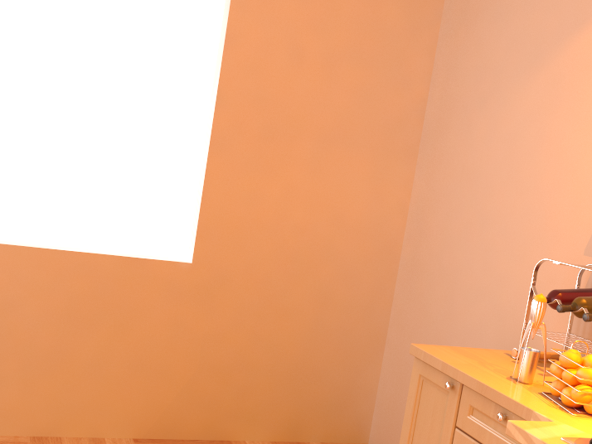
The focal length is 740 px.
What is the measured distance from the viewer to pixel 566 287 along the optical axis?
2.87 metres

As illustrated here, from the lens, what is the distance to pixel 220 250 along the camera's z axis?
362cm

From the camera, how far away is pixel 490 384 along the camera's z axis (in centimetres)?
227

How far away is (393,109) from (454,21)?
531 mm

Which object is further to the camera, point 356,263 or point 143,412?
point 356,263

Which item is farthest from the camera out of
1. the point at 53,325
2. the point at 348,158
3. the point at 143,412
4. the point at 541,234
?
the point at 348,158

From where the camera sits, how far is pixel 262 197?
144 inches

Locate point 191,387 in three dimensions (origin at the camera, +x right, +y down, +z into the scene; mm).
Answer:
(-521, 828, 3650)

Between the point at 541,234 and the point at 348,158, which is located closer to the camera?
the point at 541,234

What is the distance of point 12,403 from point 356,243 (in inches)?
73.8

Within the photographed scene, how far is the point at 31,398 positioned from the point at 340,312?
160 centimetres

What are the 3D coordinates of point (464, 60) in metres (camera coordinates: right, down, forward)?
(0.82, -0.79, 3.67)

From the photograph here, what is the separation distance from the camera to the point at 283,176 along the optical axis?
369 cm

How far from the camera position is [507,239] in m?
3.22

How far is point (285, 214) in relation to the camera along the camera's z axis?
12.2ft

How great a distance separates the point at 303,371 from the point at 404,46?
1.77 m

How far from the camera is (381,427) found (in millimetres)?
3967

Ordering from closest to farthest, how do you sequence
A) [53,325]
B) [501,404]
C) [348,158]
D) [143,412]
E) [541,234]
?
[501,404] → [541,234] → [53,325] → [143,412] → [348,158]

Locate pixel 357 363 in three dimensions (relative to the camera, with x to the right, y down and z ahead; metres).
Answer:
(0.33, 0.76, 3.98)

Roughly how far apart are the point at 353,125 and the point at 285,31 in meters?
0.59

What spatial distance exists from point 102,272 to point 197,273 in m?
0.46

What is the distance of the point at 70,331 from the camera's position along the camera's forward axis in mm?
3389

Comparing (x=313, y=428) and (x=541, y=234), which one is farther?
(x=313, y=428)
